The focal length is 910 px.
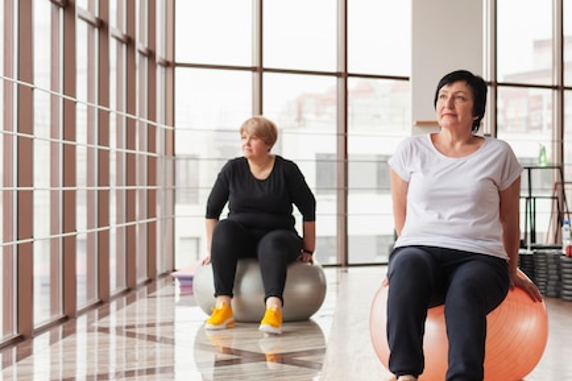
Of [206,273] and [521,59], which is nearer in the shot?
[206,273]

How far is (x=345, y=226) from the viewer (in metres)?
8.35

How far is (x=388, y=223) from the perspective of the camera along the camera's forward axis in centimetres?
853

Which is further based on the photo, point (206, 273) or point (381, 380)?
point (206, 273)

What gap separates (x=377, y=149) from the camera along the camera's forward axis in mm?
8581

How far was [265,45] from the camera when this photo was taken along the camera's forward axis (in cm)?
805

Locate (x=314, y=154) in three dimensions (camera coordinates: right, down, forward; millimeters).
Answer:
(259, -325, 8311)

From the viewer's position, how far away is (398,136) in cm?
868

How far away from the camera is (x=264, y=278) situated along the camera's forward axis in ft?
14.2

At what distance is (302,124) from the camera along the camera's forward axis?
8.25m

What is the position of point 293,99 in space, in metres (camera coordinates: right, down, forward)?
(0.07, -0.82, 8.20)

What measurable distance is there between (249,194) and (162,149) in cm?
304

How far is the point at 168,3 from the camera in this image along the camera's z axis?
7.72 meters

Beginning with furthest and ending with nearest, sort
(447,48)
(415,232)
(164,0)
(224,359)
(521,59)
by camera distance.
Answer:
(521,59) → (164,0) → (447,48) → (224,359) → (415,232)

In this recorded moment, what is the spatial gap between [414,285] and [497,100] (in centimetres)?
692

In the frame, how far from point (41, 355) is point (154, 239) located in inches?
128

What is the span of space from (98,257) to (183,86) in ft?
8.16

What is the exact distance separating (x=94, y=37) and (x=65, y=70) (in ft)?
3.06

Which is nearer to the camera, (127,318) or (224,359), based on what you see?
(224,359)

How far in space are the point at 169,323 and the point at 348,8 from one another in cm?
455

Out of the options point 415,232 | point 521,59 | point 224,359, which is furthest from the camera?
point 521,59

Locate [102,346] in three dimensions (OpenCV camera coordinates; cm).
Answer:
(-82, 69, 404)

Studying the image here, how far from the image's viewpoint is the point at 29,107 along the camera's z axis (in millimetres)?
4258
